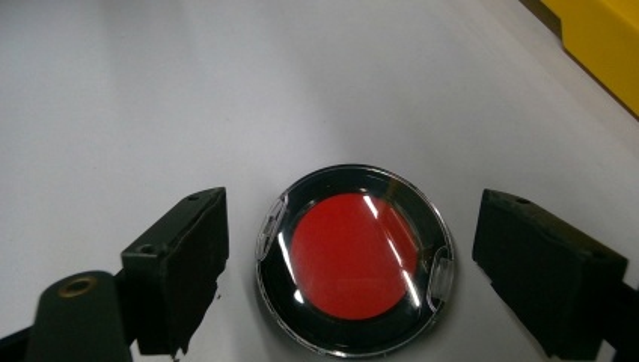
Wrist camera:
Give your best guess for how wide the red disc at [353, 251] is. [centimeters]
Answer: 4 centimeters
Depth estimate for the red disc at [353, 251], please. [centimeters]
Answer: 10 centimeters
